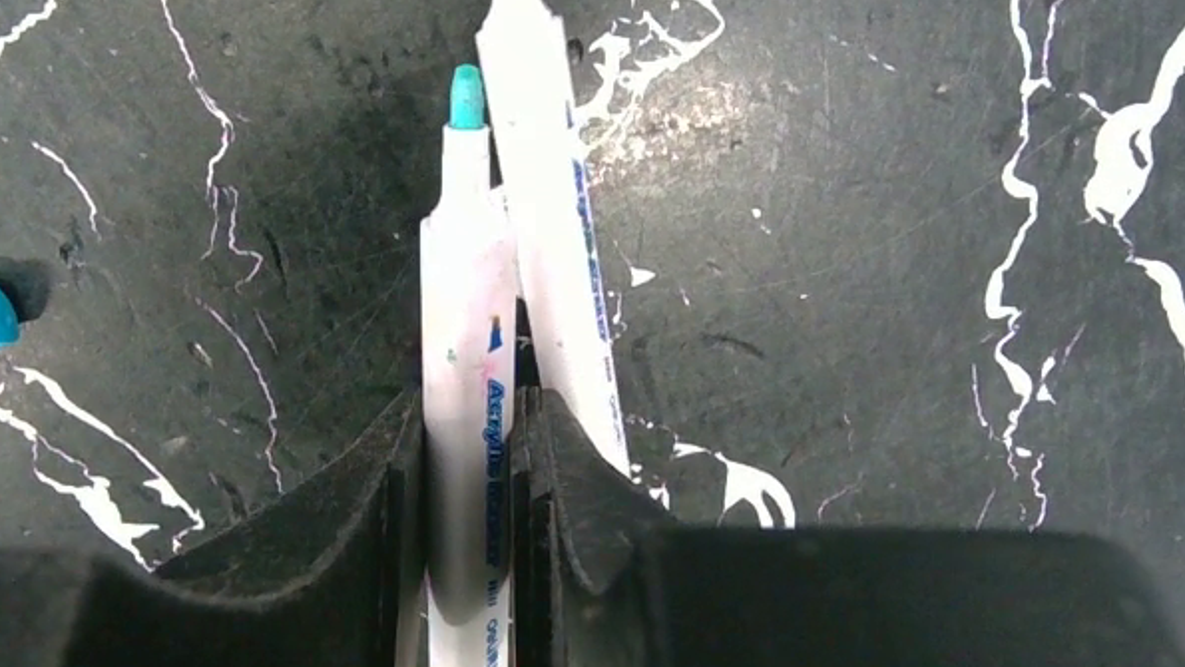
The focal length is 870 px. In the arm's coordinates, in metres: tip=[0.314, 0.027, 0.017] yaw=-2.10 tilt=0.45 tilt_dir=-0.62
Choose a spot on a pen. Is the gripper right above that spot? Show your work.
Pen: at (469, 277)
Going straight down, the gripper lands at: (473, 407)
Gap right in the picture: about 0.000 m
Gap up in the picture: about 0.028 m
Picture right, in the arm's axes = (cos(yaw), sin(yaw)) = (cos(-2.10), sin(-2.10)) = (-0.505, -0.863)
Picture up, in the arm's axes = (-sin(yaw), cos(yaw)) = (0.863, -0.505)
Move = gap right * picture right + gap up * picture up = 0.000 * (-0.505, -0.863) + 0.028 * (0.863, -0.505) = (0.024, -0.014) m
Goal = tip + move = (0.314, 0.027) + (0.024, -0.014) = (0.338, 0.013) m
Distance to move = sqrt(0.024^2 + (-0.014)^2) = 0.028 m
Lined up (within 0.02 m)? 0.028 >= 0.02, so no
